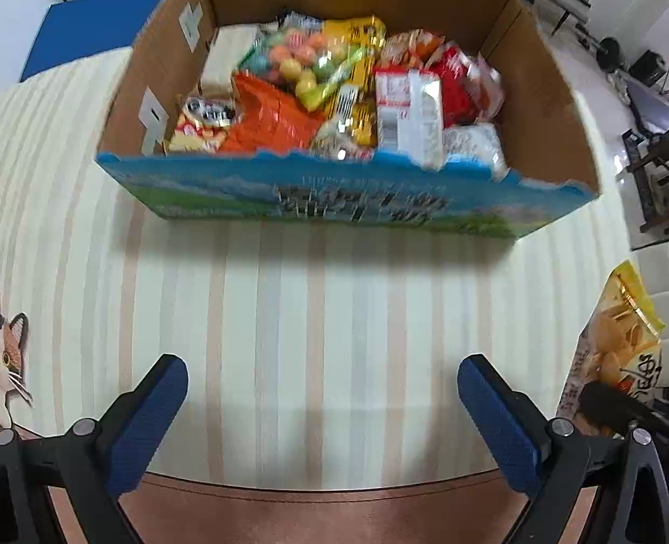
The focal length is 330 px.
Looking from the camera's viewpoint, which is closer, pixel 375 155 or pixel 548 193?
pixel 375 155

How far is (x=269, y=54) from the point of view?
21.5cm

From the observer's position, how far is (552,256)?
0.277 meters

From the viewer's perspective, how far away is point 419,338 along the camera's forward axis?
0.250 m

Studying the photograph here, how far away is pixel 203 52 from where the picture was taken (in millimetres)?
265

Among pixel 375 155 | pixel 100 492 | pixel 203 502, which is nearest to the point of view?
pixel 100 492

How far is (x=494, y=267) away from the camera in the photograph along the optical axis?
268 millimetres

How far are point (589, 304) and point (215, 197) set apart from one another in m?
0.368

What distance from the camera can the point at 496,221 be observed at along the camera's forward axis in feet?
0.772

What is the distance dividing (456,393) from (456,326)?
5.5 cm

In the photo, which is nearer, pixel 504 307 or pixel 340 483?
pixel 340 483

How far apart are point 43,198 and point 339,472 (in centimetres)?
38.7

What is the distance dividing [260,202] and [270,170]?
5.2 centimetres

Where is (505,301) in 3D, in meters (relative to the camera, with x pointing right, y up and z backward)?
(0.151, -0.027, -0.263)

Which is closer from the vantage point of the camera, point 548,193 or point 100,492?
point 100,492

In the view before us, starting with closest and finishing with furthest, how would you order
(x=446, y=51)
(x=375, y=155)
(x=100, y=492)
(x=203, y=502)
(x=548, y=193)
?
(x=100, y=492)
(x=375, y=155)
(x=548, y=193)
(x=203, y=502)
(x=446, y=51)

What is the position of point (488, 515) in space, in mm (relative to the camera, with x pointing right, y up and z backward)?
(150, -235, -227)

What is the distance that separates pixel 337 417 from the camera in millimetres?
234

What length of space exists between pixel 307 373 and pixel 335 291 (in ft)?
0.215

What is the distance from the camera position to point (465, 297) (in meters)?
0.260

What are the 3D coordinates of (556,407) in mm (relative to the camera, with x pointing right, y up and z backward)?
(218, -134, -250)

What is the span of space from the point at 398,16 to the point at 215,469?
465 millimetres

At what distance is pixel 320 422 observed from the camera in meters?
0.232
